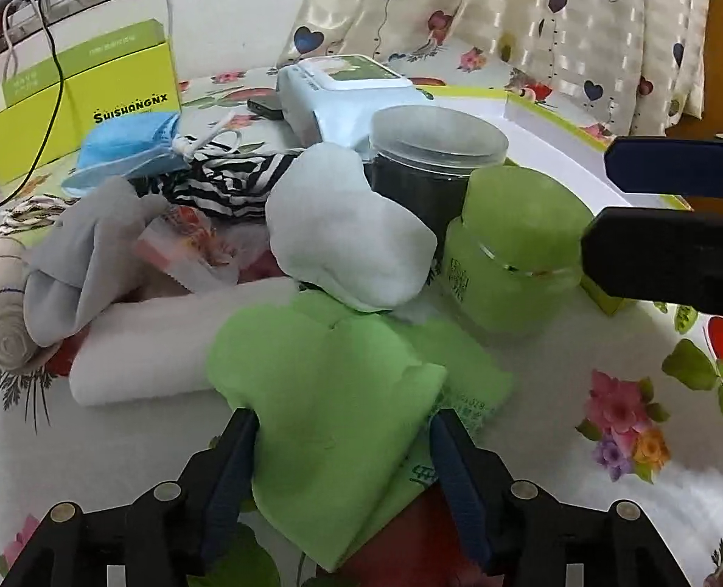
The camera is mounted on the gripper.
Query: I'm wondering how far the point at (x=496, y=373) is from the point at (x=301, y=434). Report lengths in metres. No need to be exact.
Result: Approximately 0.08m.
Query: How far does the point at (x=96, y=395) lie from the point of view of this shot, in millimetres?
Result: Approximately 112mm.
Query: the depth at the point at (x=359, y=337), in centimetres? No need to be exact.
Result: Approximately 13cm.
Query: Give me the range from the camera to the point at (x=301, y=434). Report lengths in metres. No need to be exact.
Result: Approximately 0.11m.
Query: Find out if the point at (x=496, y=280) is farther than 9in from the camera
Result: Nope.
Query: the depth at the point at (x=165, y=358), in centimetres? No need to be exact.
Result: Approximately 12cm.
